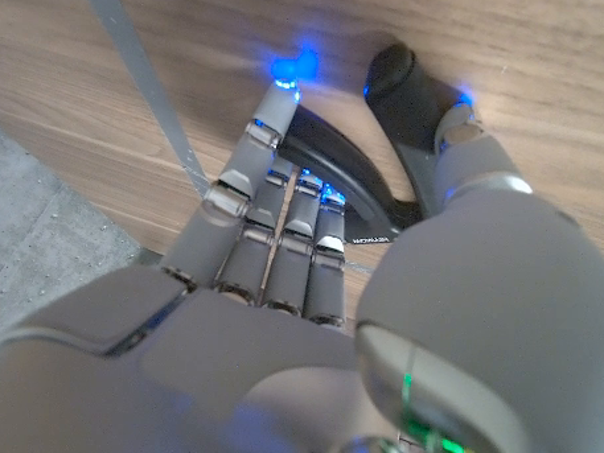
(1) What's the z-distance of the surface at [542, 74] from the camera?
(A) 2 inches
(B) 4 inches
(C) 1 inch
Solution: (B) 4 inches
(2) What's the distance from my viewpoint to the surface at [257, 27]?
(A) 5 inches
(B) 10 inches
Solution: (A) 5 inches
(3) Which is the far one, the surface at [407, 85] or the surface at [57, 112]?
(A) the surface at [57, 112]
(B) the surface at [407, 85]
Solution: (A) the surface at [57, 112]
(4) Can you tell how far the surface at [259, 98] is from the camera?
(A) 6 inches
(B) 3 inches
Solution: (A) 6 inches
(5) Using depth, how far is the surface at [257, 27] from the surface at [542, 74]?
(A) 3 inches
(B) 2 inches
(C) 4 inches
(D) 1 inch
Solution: (C) 4 inches
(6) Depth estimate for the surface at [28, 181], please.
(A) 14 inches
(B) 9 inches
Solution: (A) 14 inches
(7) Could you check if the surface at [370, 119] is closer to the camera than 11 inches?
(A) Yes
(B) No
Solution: (A) Yes
